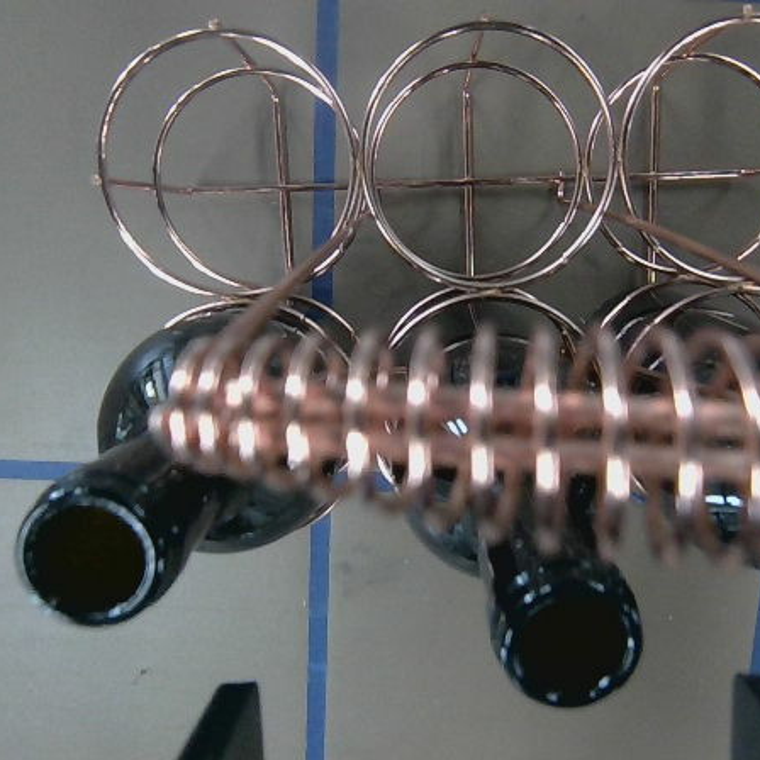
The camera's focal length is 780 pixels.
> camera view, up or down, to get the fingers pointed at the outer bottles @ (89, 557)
I'd say up.
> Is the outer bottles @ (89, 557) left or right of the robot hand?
Left for the outer bottles @ (89, 557).
